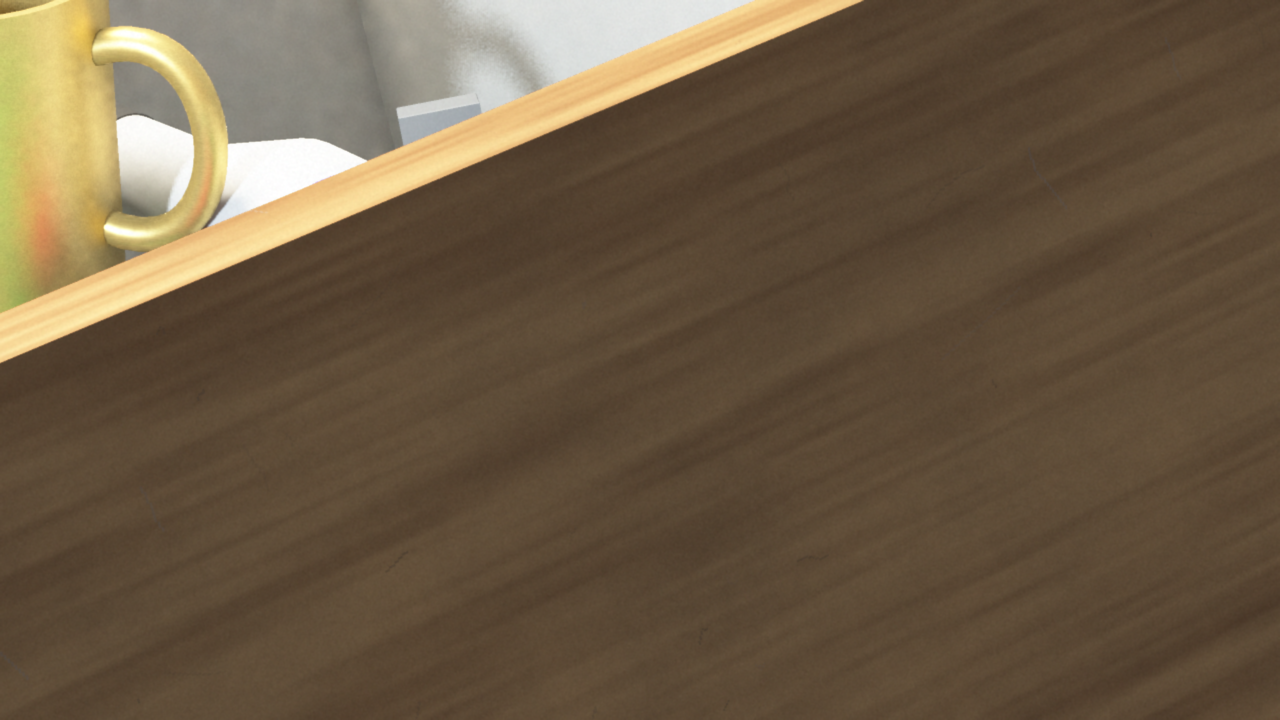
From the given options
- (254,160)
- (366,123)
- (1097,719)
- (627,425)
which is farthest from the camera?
(366,123)

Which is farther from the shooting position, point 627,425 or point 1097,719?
point 1097,719

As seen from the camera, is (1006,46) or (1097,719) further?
(1097,719)

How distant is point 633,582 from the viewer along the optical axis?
2.579 ft

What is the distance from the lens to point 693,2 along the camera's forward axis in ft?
4.236

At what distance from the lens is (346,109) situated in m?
1.419

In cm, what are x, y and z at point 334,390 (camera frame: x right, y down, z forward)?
(-5.2, 0.5, 74.5)

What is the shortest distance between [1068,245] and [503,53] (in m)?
0.572

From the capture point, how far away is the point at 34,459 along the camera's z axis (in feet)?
2.359

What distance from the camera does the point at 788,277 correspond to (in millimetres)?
786

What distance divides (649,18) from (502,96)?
8.7 centimetres

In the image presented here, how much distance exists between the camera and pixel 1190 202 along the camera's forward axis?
0.829 meters

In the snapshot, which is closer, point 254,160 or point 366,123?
point 254,160

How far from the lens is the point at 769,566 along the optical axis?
800 mm

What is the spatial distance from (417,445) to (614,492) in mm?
42

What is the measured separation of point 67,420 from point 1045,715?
8.63 inches

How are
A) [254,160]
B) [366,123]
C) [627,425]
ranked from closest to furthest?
1. [627,425]
2. [254,160]
3. [366,123]

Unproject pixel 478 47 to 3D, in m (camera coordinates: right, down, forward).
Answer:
(-0.051, -0.098, 1.378)

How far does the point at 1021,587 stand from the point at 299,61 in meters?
0.615

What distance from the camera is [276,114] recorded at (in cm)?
140.0

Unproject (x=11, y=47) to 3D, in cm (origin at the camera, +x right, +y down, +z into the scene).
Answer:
(-17.1, -8.5, 119.3)

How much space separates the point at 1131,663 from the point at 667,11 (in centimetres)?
48.8

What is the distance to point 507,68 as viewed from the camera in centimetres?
137.2
